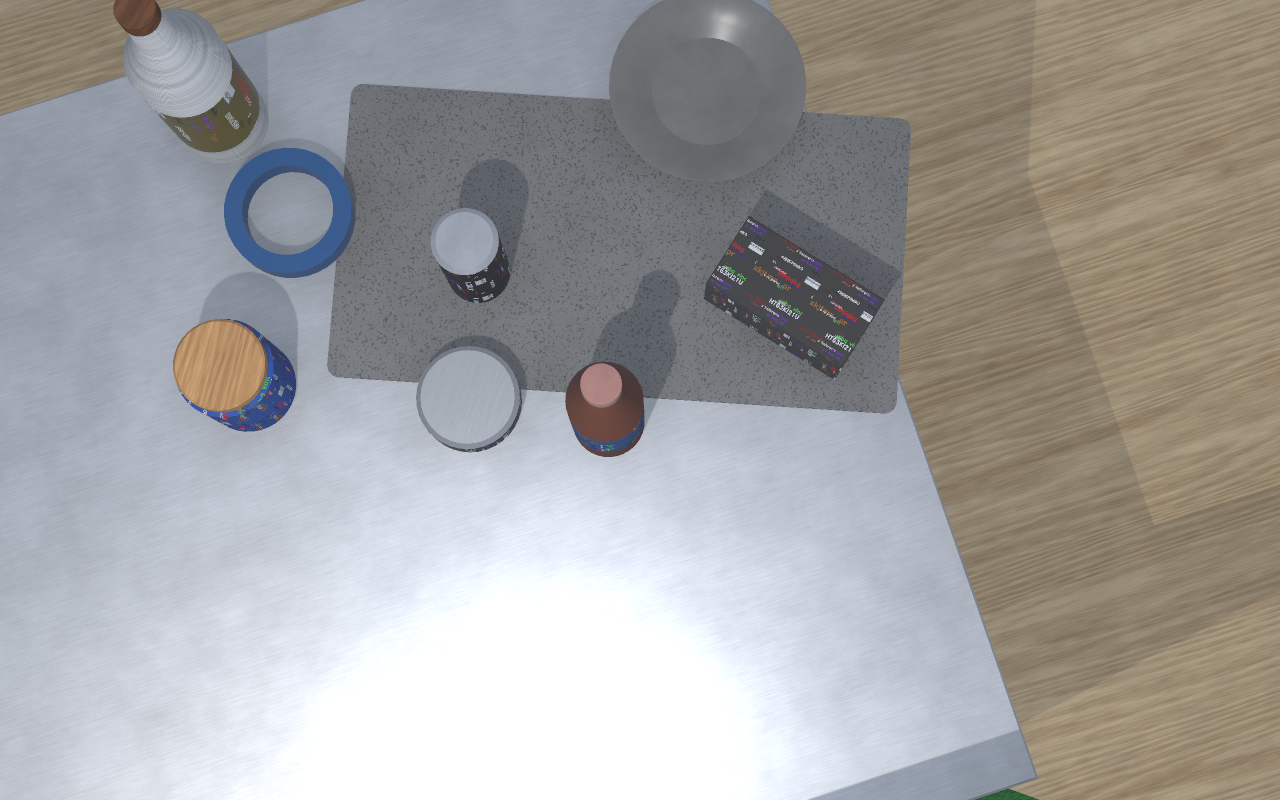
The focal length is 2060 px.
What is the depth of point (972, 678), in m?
1.68
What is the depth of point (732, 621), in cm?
169.1
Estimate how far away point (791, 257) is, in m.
1.65
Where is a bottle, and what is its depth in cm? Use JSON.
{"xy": [191, 80], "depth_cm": 154.3}
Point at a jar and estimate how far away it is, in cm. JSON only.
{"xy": [234, 375], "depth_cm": 159.1}
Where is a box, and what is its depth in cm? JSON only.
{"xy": [791, 297], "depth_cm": 164.6}
